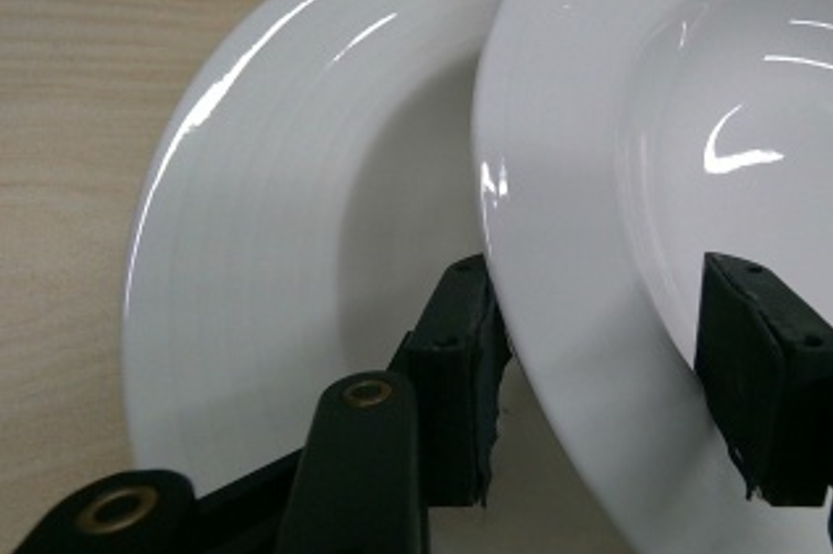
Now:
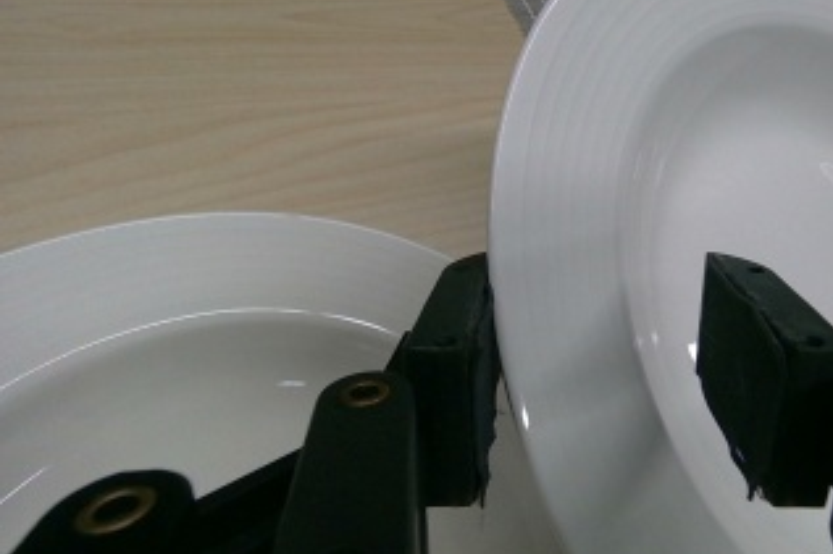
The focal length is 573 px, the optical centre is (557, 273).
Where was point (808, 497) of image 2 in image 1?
on the gripper
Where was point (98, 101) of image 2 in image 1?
out of view
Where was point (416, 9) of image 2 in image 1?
out of view
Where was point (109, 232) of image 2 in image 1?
out of view
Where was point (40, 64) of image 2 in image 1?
out of view
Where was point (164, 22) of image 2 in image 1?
out of view
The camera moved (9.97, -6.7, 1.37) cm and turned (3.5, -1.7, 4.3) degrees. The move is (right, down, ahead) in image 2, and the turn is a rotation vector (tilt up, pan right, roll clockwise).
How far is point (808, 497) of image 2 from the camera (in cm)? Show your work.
In image 1: it moves with the camera, so can't triangulate
Estimated depth ~ 7.7 cm
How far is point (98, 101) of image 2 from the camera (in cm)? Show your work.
In image 1: out of view, so can't triangulate
Estimated depth ~ 20.7 cm
